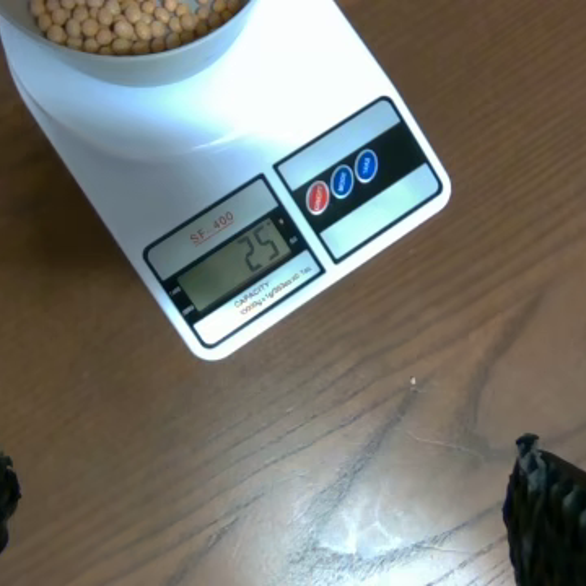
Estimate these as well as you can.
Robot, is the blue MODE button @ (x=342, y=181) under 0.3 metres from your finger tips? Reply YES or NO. YES
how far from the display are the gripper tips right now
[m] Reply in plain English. From the fingertips, the distance to the display comes to 0.162 metres.
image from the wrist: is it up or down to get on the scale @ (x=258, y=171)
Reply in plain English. In the camera picture, the vertical way to aim at the scale is up.
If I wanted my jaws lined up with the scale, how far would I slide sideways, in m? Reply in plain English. The left/right gap between the gripper fingers and the scale measures 0.003 metres left.
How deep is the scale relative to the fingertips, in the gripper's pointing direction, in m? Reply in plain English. For the fingertips to be even with the scale, the arm must advance 0.177 metres.
